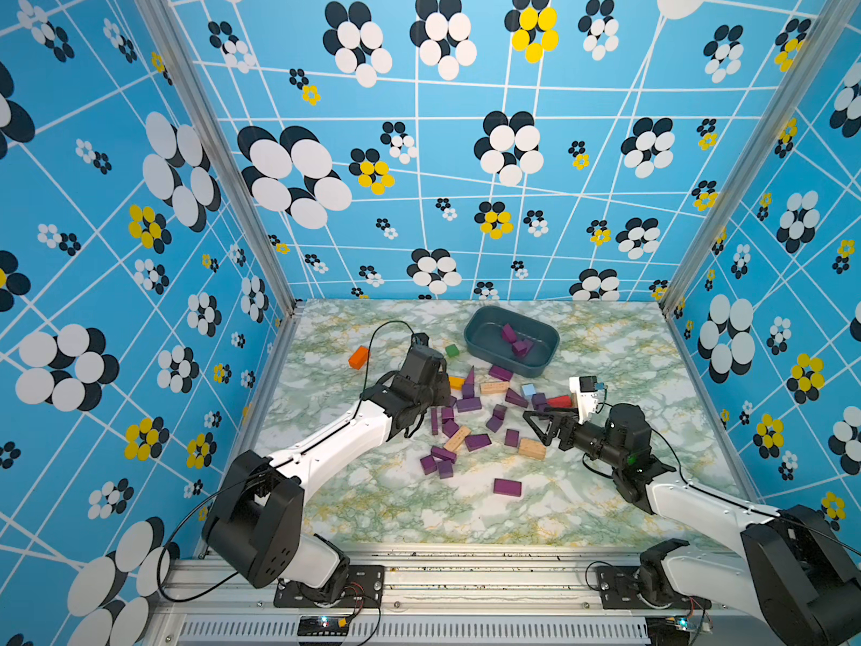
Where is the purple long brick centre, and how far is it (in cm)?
(474, 442), 92.5 cm
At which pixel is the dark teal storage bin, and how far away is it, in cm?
(545, 337), 110.3 cm
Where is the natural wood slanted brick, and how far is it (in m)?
(452, 446), 0.926 m
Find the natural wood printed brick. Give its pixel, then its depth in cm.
(488, 388), 102.5 cm
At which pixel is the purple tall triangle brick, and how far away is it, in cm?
(468, 394), 100.8 cm
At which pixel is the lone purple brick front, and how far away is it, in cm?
(512, 487), 86.9 cm
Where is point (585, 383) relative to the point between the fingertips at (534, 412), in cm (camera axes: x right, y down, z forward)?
8.2, -7.1, -8.0
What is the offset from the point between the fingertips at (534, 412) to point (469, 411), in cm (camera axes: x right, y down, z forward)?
-13.0, 2.7, 16.3
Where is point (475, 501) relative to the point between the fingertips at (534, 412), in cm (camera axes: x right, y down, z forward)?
-12.3, 19.7, 1.9
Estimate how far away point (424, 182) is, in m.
0.969
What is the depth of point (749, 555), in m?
0.446
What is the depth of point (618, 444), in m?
0.685
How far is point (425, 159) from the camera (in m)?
0.935
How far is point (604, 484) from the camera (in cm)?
88.2
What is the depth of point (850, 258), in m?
0.698
